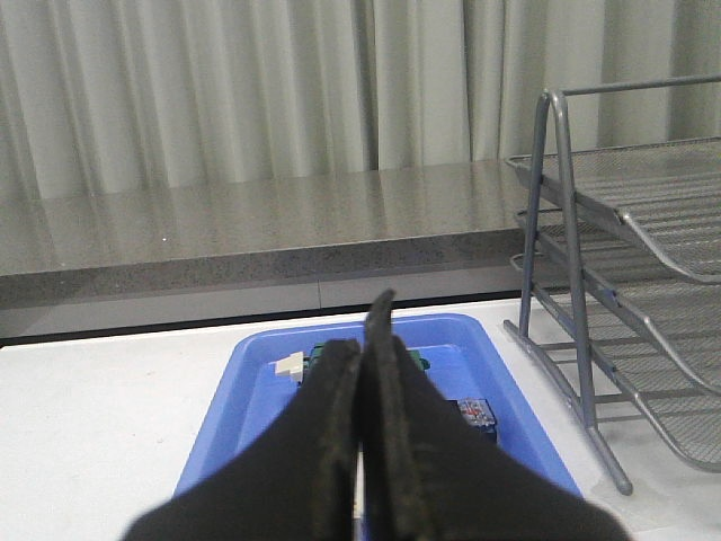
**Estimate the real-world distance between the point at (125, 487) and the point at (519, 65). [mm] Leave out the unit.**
1085

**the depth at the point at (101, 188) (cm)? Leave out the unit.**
126.1

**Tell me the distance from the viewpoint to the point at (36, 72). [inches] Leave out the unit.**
46.4

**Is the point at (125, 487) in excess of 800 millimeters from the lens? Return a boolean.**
False

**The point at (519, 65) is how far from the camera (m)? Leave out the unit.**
1.194

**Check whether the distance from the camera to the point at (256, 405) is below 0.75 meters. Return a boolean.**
True

